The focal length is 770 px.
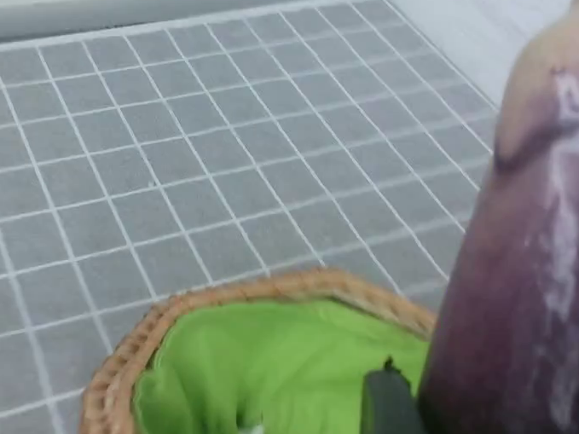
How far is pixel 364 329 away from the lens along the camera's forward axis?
0.353 metres

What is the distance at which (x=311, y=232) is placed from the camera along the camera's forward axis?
56.6 cm

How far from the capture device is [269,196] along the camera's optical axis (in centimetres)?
58.7

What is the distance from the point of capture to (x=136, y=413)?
0.975 feet

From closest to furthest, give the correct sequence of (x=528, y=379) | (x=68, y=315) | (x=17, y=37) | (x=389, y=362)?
(x=528, y=379)
(x=389, y=362)
(x=68, y=315)
(x=17, y=37)

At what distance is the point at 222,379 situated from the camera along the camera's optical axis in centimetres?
35.3

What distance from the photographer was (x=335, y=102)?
2.244 feet

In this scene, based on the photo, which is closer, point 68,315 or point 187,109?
point 68,315

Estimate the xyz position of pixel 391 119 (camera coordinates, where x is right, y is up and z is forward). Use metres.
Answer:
(0.087, 0.083, 0.676)

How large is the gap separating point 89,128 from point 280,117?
0.522 ft

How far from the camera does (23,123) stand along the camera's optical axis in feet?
2.006

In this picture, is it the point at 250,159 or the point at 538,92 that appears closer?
the point at 538,92

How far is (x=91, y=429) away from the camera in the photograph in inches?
11.36

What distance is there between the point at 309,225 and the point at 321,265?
4.0 centimetres

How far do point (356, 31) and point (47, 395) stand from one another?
48.3cm

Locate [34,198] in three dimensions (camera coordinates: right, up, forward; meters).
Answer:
(-0.185, 0.014, 0.552)

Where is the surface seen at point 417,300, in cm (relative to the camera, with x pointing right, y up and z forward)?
(8.7, -5.7, 53.3)

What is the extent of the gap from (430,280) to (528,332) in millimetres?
452

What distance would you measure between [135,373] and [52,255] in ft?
0.760

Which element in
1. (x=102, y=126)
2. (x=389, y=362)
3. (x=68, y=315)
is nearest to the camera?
(x=389, y=362)

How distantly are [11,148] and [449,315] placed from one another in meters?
0.536

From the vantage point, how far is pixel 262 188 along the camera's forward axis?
1.943 feet
